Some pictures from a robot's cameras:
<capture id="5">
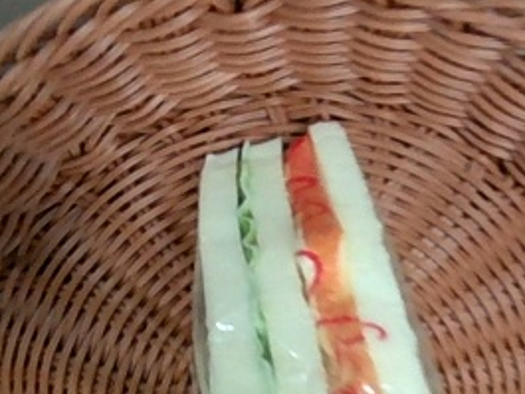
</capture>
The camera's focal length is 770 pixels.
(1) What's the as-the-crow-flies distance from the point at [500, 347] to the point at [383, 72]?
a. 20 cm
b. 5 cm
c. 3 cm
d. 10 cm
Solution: d
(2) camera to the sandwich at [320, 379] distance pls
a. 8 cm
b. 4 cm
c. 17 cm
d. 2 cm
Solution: c
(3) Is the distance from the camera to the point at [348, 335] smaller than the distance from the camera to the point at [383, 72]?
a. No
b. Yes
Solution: b
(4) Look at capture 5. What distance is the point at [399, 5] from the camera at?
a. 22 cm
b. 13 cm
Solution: a
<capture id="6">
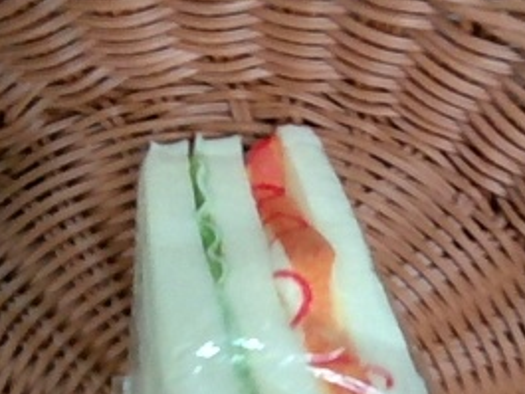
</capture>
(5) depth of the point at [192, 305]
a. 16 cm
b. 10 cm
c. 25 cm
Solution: a
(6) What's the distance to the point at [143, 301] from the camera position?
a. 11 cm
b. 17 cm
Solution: b
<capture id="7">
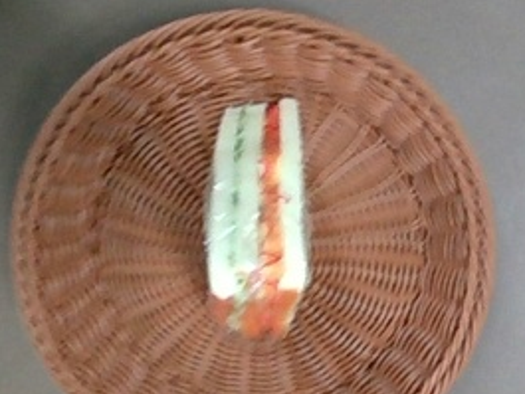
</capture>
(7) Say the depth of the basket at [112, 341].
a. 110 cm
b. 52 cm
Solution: b
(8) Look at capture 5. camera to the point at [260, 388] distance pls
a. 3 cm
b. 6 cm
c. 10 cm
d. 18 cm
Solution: d
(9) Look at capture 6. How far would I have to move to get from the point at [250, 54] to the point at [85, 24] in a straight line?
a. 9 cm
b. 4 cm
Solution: b
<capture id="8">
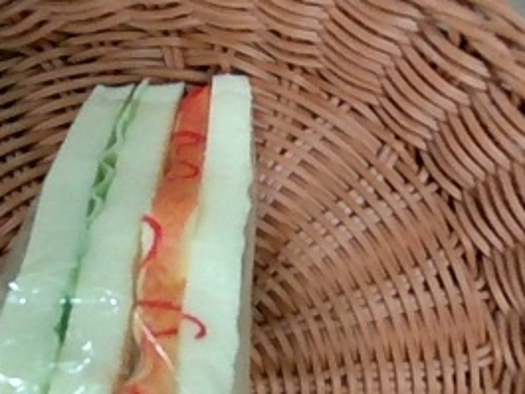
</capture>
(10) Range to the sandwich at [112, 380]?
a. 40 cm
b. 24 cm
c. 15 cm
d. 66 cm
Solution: c
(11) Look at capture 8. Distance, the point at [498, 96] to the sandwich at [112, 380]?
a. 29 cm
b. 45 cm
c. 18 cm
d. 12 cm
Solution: d
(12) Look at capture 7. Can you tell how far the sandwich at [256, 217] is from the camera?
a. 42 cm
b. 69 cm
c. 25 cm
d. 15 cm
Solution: a
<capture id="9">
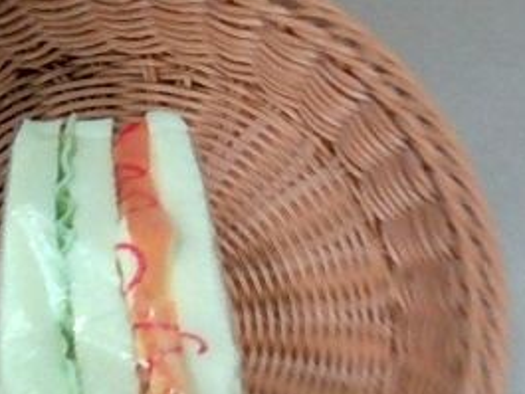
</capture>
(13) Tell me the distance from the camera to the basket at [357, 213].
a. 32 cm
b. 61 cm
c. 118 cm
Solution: a
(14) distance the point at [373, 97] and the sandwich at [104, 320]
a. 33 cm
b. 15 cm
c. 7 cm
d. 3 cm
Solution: b
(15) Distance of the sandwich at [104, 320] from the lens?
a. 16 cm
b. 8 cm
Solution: a
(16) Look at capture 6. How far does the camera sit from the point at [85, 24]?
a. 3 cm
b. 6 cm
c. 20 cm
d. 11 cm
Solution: c
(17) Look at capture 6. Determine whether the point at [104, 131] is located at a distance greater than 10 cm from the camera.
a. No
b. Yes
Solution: b
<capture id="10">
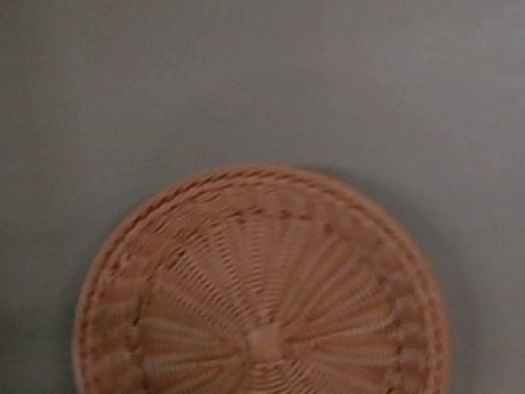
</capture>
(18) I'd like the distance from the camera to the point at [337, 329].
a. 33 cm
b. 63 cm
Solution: b
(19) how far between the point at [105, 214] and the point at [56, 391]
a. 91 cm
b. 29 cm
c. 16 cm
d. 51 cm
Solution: c
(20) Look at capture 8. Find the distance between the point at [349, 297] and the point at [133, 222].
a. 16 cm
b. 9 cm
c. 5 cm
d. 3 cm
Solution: b
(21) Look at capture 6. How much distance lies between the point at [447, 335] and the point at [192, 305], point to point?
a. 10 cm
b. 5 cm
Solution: a
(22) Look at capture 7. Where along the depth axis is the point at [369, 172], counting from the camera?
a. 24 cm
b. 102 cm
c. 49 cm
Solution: c
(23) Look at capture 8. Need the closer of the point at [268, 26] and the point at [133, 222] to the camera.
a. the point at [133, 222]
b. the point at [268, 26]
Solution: a
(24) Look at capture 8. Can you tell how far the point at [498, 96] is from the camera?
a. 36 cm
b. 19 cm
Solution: b
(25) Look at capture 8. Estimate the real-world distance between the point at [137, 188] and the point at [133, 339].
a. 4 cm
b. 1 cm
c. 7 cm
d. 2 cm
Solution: a
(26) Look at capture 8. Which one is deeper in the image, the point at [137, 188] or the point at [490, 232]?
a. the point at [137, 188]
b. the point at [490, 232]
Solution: b
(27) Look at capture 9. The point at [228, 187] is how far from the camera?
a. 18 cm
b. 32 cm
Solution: b
